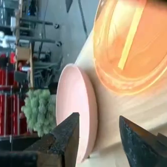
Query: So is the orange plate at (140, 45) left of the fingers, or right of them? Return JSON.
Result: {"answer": "right"}
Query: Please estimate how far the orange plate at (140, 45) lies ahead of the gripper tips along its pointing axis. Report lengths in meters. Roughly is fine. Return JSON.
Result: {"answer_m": 0.09}
